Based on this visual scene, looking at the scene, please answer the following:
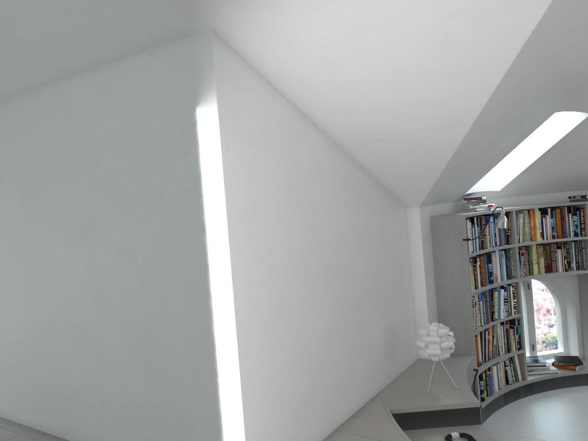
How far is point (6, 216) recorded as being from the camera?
13.4 ft

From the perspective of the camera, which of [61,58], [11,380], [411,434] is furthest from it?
[11,380]

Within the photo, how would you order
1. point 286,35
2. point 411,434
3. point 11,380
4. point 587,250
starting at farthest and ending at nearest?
1. point 587,250
2. point 11,380
3. point 411,434
4. point 286,35

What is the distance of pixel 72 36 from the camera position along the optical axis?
3049 millimetres

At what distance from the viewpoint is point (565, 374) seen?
223 inches

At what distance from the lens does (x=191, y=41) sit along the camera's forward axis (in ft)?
9.39

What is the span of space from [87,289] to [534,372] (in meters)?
4.81

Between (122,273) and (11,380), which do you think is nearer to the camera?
(122,273)

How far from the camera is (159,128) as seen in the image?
3.04 meters

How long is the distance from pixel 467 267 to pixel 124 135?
3394mm

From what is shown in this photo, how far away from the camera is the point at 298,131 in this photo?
3.44 metres

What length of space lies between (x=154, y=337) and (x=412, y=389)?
2.24m

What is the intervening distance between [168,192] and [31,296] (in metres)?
1.76

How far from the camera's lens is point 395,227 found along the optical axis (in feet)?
15.4

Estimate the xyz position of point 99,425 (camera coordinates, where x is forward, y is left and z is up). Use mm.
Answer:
(3549, 1355, -1538)

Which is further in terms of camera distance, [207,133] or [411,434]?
[411,434]

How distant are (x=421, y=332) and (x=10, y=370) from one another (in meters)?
3.40

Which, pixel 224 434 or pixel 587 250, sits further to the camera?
pixel 587 250

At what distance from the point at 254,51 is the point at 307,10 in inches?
19.7

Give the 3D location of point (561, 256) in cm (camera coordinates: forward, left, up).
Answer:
(573, -301, -58)

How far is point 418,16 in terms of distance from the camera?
8.05 ft

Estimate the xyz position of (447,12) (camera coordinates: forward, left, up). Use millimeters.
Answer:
(2400, -722, 909)

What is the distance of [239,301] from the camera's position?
284 centimetres
